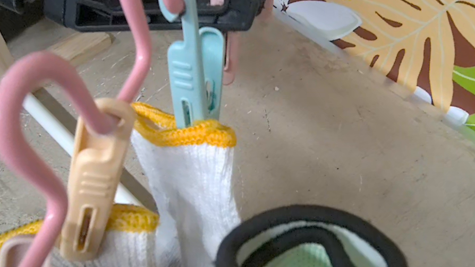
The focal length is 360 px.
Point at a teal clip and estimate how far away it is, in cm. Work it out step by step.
Position in the image: (198, 53)
Endpoints: (168, 53), (224, 58)
Span in pixels = √((224 − 168)² + (58 − 53)²) = 56 px
True span ≈ 2.5 cm
Distance = focal length × true span / span in pixels = 360 × 2.5 / 56 = 16.1 cm
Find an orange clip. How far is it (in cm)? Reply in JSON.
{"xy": [92, 218], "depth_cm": 13.4}
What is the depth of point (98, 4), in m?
0.150
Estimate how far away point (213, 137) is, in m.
0.155
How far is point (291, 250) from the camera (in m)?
0.098
